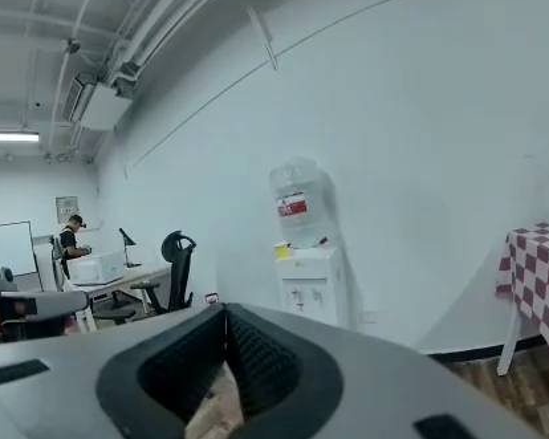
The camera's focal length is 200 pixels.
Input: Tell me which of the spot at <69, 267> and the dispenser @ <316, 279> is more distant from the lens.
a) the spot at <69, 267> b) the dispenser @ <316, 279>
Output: a)
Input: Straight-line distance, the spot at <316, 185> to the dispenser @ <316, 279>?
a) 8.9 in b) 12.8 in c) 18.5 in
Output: c)
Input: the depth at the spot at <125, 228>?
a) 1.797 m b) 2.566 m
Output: b)
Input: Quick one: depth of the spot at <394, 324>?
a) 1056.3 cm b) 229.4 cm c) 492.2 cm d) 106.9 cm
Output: d)
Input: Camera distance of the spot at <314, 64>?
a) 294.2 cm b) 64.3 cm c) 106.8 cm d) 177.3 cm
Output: c)
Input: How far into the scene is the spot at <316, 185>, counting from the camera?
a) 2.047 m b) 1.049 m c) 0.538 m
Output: b)
